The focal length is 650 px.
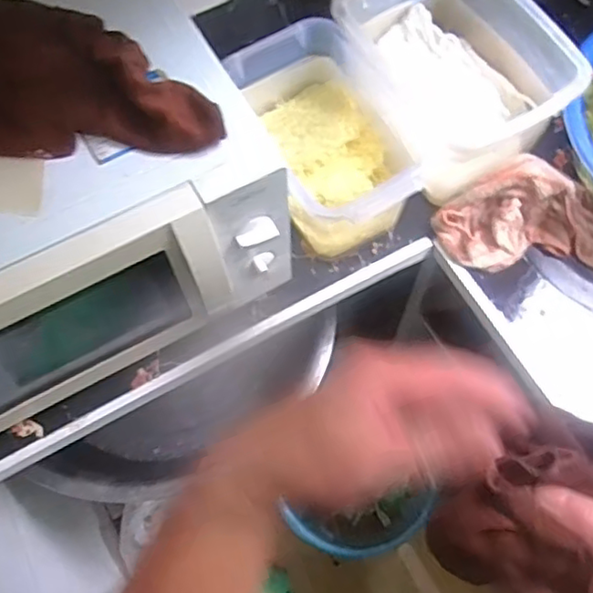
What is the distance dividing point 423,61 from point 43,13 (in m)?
0.43

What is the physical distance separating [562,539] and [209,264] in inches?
13.84

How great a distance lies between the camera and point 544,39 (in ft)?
2.27

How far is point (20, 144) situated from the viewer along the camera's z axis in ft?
1.68

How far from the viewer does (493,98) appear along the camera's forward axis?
0.74 meters

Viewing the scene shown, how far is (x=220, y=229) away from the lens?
56.7 cm

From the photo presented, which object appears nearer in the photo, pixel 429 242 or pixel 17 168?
pixel 17 168

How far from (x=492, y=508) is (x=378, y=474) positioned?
68 millimetres

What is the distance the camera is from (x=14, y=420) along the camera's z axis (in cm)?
66.0

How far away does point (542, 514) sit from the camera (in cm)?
32.6

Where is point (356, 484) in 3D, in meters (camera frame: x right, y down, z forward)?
(0.028, 0.090, 0.304)

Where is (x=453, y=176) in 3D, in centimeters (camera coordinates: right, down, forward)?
(17.9, -13.6, 73.7)

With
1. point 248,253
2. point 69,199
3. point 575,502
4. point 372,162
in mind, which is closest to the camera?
point 575,502

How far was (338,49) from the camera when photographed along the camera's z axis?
0.71 m

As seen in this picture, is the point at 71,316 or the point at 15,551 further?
the point at 71,316

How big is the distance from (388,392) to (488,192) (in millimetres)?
482

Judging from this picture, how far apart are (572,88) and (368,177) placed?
0.22 meters

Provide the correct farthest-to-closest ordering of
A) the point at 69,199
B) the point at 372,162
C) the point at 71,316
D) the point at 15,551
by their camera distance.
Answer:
the point at 71,316
the point at 15,551
the point at 372,162
the point at 69,199

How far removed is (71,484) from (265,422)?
582 millimetres

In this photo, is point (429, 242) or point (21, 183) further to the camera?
point (429, 242)

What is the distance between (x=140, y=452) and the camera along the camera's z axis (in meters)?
0.96

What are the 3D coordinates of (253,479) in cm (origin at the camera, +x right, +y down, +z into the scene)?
(-2.1, 8.9, 31.2)

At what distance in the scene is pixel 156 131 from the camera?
19.96 inches
